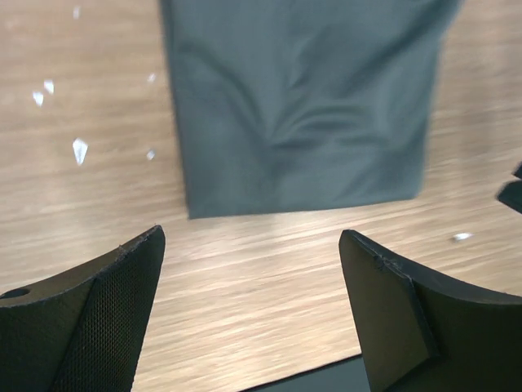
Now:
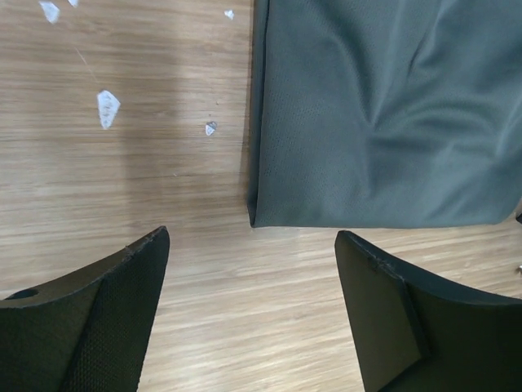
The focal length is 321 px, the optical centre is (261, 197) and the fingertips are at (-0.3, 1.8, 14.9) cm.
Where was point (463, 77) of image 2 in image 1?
[327, 89]
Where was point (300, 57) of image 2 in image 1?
[202, 97]
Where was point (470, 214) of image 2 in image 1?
[379, 193]
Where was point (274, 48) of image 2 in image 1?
[180, 97]
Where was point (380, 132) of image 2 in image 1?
[275, 140]
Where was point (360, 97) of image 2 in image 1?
[253, 118]
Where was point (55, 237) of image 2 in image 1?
[53, 240]
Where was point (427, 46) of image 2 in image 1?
[294, 74]
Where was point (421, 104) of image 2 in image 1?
[299, 115]
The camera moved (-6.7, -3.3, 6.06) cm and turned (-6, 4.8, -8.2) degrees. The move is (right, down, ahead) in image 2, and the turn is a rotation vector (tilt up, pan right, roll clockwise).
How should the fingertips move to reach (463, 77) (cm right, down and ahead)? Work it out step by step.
Same point in image 1: (327, 89)
Lens distortion: small
Corrected for the turn = (327, 89) rotated by (6, -4.8, 8.2) degrees = (319, 61)
Shift in x = 319 - 463 = -144 px
Pixels from centre = 319 - 261 = 58 px
Depth = (focal length * move right - pixels from centre * move ahead) / shift = (321 * (-6.7) - 58 * 6.06) / (-144) = (-2150.7 - 351.48) / (-144) = -2502.18 / (-144) = 17.4 cm
Right of the camera ~ 11.1 cm
Down from the camera ~ -6.6 cm
From the fingertips = (right, down, depth) - fingertips = (11.1, -6.6, 17.4) - (-0.3, 1.8, 14.9) = (11.4, -8.4, 2.5) cm
Would the fingertips close on that exact spot? no
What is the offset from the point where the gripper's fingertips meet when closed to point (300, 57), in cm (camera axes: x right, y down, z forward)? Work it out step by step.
Same point in image 1: (202, 97)
Lens distortion: small
Corrected for the turn = (202, 97) rotated by (6, -4.8, 8.2) degrees = (189, 47)
Shift in x = 189 - 300 = -111 px
Pixels from centre = 189 - 261 = -72 px
Depth = (focal length * move right - pixels from centre * move ahead) / shift = (321 * (-6.7) - (-72) * 6.06) / (-111) = (-2150.7 - (-436.32)) / (-111) = -1714.38 / (-111) = 15.4 cm
Right of the camera = (x - centre x) * depth / focal length = (300 - 261) * 15.4 / 321 = 1.9 cm
Down from the camera = (y - centre y) * depth / focal length = (57 - 197) * 15.4 / 321 = -6.7 cm
From the fingertips = (right, down, depth) - fingertips = (1.9, -6.7, 15.4) - (-0.3, 1.8, 14.9) = (2.2, -8.5, 0.5) cm
Would the fingertips close on that exact spot? no
